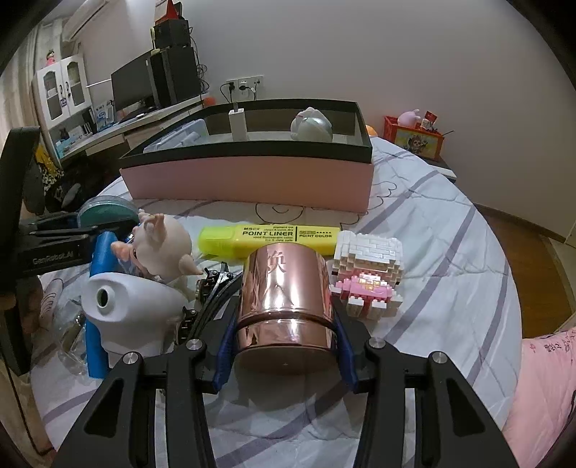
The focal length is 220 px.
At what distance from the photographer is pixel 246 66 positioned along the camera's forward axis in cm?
97.8

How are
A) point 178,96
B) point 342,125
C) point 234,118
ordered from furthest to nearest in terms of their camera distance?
point 178,96 → point 342,125 → point 234,118

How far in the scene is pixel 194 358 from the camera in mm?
65

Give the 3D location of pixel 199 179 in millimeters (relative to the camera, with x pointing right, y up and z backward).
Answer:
(-77, 63, -189)

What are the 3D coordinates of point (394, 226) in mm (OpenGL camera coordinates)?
(87, 16, -157)

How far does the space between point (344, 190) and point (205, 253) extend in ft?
0.38

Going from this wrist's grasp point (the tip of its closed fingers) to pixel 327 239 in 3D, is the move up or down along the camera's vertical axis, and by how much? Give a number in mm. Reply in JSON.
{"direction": "up", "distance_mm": 41}

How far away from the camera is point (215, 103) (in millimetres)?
1108

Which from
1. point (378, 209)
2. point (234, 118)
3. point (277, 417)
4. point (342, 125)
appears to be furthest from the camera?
point (342, 125)

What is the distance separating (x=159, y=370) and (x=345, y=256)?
0.335 ft

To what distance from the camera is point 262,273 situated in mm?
98

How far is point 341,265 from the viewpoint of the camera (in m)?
0.12

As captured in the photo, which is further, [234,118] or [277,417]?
[234,118]

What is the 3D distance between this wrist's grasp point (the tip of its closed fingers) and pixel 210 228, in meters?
0.08

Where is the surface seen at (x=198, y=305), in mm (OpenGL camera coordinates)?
(-51, -35, -123)

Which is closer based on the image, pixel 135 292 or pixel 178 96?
pixel 135 292

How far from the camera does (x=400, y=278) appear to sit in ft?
0.36

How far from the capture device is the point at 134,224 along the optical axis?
16.0 cm

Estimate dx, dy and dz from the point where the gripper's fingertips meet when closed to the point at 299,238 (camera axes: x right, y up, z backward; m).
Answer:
(0.009, 0.042, -0.013)

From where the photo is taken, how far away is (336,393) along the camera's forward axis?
0.275 feet

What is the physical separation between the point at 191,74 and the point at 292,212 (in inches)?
53.75

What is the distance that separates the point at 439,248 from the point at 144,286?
0.19m

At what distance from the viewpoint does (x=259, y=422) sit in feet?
0.25

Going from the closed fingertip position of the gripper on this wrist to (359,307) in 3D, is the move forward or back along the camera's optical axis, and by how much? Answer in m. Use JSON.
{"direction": "back", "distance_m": 0.030}

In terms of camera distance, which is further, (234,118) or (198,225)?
(234,118)

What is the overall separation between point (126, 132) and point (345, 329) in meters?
1.36
